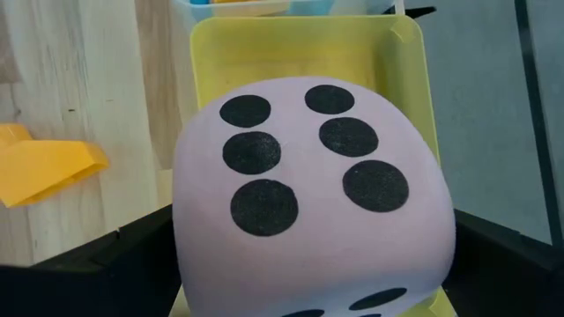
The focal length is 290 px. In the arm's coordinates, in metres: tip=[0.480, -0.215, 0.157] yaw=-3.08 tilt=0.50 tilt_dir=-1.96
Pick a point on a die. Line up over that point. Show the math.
Die: pixel (307, 211)
Where the gripper would land: (309, 208)
Offset right in the image ≈ -0.013 m
Offset up in the image ≈ 0.002 m
Image right, in the arm's axes = (cos(yaw), sin(yaw)) = (cos(-3.08), sin(-3.08)) = (-0.998, -0.062)
Image up, in the arm's axes = (-sin(yaw), cos(yaw)) = (0.062, -0.998)
Move = offset right × image right + offset up × image up = -0.013 × (-0.998, -0.062) + 0.002 × (0.062, -0.998) = (0.013, -0.001) m
Goal = tip + move = (0.480, -0.215) + (0.013, -0.001) = (0.493, -0.216) m
Distance to move = √(0.013² + (-0.001)²) = 0.013 m
Lined up to begin with (within 0.02 m)? 0.013 < 0.02, so yes
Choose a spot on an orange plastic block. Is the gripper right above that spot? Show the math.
Orange plastic block: pixel (44, 167)
Where the gripper would land: (309, 208)
Offset right in the image ≈ -0.154 m
Offset up in the image ≈ 0.020 m
Image right, in the arm's axes = (cos(yaw), sin(yaw)) = (cos(-3.08), sin(-3.08)) = (-0.998, -0.062)
Image up, in the arm's axes = (-sin(yaw), cos(yaw)) = (0.062, -0.998)
Move = offset right × image right + offset up × image up = -0.154 × (-0.998, -0.062) + 0.020 × (0.062, -0.998) = (0.155, -0.010) m
Goal = tip + move = (0.480, -0.215) + (0.155, -0.010) = (0.635, -0.225) m
Distance to move = √(0.155² + (-0.010)²) = 0.155 m
Lined up (within 0.02 m)? 0.155 ≥ 0.02, so no
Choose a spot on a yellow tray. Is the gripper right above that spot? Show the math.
Yellow tray: pixel (263, 53)
Where the gripper would land: (309, 208)
Offset right in the image ≈ 0.006 m, after correcting for the viewing angle (in raw pixels, the point is left of the landing spot)
Offset up in the image ≈ 0.129 m
Image right, in the arm's axes = (cos(yaw), sin(yaw)) = (cos(-3.08), sin(-3.08)) = (-0.998, -0.062)
Image up, in the arm's axes = (-sin(yaw), cos(yaw)) = (0.062, -0.998)
Move = offset right × image right + offset up × image up = 0.006 × (-0.998, -0.062) + 0.129 × (0.062, -0.998) = (0.002, -0.129) m
Goal = tip + move = (0.480, -0.215) + (0.002, -0.129) = (0.482, -0.344) m
Distance to move = √(0.002² + (-0.129)²) = 0.129 m
Lined up (within 0.02 m)? 0.129 ≥ 0.02, so no
